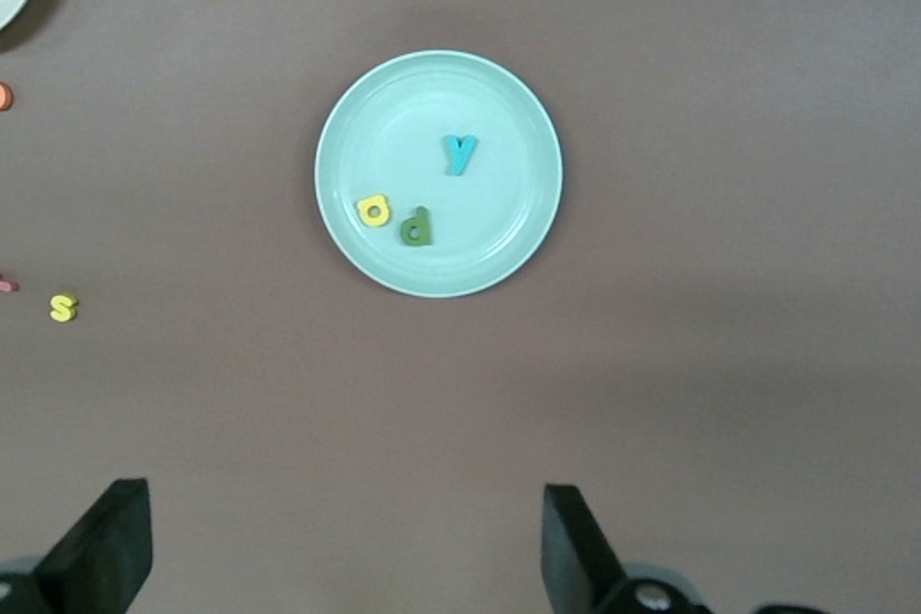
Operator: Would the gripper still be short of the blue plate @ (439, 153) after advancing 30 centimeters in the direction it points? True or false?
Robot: true
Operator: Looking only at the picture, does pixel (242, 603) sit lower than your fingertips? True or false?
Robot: true
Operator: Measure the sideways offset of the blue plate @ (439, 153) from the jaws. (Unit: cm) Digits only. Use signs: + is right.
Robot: 5.0
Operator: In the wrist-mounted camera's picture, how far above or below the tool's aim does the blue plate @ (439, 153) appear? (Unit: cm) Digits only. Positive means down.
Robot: -9.8
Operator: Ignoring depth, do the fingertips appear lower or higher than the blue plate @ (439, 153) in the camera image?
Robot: lower
